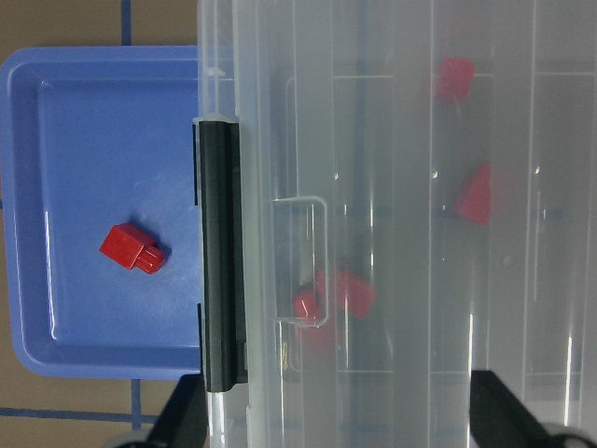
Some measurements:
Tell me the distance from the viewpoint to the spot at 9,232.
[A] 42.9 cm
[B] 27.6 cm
A
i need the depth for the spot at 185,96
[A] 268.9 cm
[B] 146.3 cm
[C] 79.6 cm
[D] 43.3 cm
D
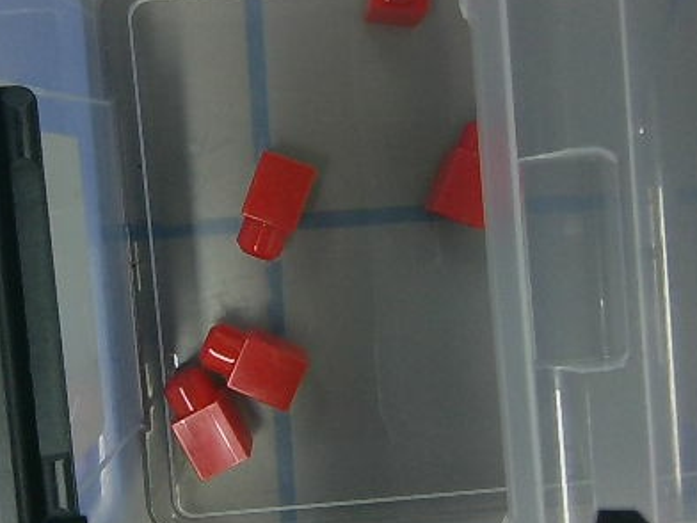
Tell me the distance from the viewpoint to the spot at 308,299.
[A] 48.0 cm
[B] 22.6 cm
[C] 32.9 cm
A
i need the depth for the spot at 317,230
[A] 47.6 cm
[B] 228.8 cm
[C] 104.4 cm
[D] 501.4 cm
A
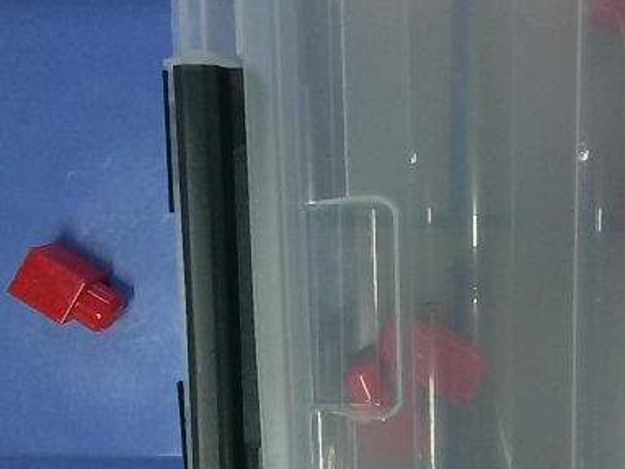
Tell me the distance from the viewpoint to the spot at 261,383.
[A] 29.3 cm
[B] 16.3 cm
A
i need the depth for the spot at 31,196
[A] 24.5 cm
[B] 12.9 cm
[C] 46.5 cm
C
